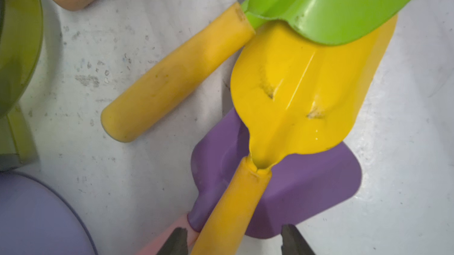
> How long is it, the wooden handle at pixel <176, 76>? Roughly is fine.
9 centimetres
